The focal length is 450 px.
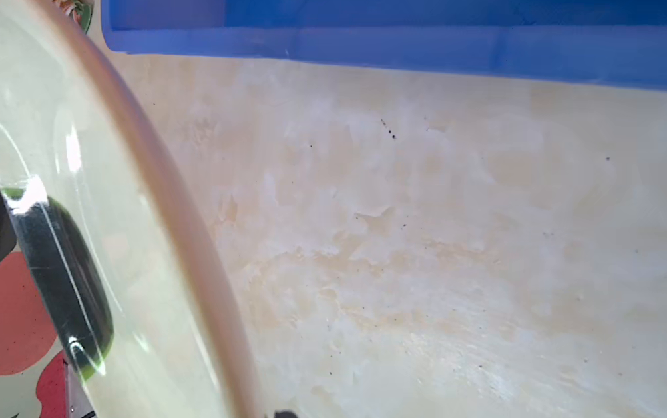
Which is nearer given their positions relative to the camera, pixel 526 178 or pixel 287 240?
pixel 526 178

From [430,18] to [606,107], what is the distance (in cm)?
8.6

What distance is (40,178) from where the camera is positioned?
14.0 cm

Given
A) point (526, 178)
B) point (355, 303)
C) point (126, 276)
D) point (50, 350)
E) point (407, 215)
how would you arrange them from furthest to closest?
point (50, 350) > point (355, 303) > point (407, 215) > point (526, 178) > point (126, 276)

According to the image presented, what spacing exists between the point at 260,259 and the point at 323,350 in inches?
3.10

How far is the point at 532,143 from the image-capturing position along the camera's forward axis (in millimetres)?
219

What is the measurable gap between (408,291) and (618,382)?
0.319 ft

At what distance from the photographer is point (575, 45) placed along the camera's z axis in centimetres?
11.6

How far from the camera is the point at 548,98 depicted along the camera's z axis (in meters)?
0.212

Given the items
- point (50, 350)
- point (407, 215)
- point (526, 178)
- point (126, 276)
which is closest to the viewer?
point (126, 276)

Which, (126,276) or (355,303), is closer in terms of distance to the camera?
(126,276)

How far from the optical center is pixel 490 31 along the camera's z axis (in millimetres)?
128

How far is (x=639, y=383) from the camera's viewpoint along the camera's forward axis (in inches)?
8.25

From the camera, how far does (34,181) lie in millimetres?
143

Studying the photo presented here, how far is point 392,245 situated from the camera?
27.2 centimetres

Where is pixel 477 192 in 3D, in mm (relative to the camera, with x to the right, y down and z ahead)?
(69, -8, 237)

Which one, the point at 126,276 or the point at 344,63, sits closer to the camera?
the point at 126,276

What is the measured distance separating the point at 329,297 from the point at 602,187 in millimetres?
165

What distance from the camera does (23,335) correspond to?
644 millimetres

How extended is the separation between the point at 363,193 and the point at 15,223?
186 mm

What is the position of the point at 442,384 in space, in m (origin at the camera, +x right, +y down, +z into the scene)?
(0.057, 0.090, 0.266)

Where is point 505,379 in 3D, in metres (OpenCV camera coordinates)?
(0.082, 0.078, 0.244)

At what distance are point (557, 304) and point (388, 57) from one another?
140mm
